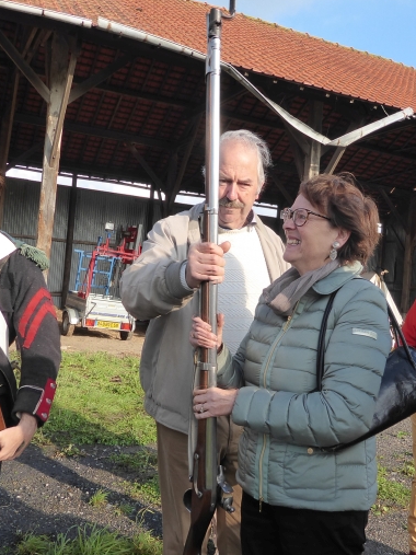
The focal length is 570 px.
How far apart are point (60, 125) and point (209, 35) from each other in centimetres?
748

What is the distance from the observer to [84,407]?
6431 mm

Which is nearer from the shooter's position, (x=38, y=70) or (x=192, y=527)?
(x=192, y=527)

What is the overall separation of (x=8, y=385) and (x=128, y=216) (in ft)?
47.1

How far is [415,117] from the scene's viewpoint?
376 inches

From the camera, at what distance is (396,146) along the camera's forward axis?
1419 centimetres

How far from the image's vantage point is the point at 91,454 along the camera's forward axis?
507cm

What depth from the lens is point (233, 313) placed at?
2.42 metres

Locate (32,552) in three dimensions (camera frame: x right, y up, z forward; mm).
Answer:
(-972, -1522, 3158)

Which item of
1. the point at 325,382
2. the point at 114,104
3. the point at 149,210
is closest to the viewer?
the point at 325,382

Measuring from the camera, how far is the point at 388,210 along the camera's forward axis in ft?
58.7

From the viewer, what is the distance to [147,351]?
2435mm

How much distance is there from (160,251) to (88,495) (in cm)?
263

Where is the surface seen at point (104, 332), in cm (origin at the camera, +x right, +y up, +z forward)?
(-221, -118, 1225)

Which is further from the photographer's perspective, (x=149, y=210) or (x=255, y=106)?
(x=149, y=210)

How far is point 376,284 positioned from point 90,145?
13454 mm

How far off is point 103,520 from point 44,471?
1.04m

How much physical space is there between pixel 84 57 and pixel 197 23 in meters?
2.23

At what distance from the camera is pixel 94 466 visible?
4.79 meters

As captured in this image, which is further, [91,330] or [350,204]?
[91,330]

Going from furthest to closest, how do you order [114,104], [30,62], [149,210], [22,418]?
[149,210]
[114,104]
[30,62]
[22,418]

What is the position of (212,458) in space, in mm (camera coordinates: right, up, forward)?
(17, -605, 1897)

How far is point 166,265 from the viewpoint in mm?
2137
